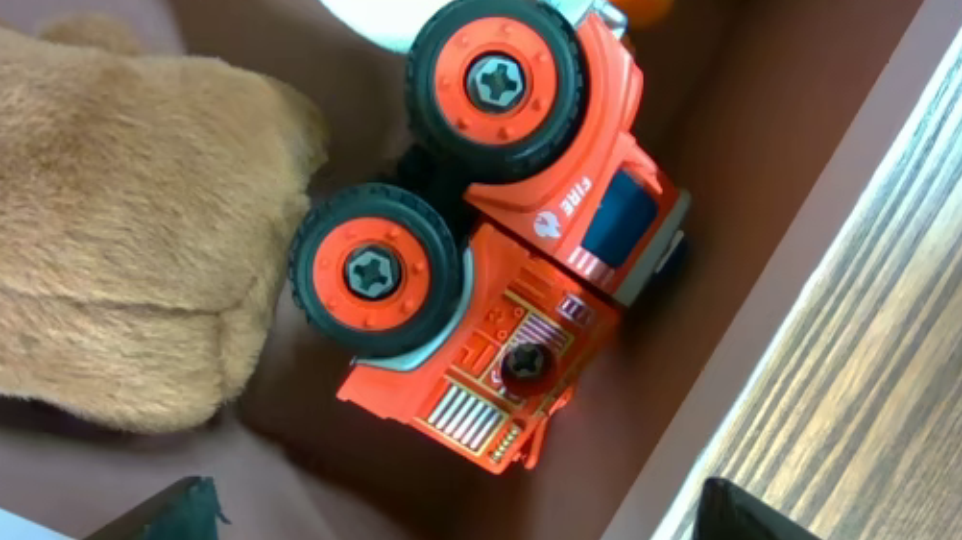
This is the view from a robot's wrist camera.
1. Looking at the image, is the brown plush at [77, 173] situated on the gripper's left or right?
left
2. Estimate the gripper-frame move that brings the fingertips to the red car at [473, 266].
right 0.1 in, up 0.8 in, forward 1.7 in
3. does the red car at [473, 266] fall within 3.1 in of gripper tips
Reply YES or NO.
YES
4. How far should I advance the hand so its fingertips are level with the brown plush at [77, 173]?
around 1.1 in
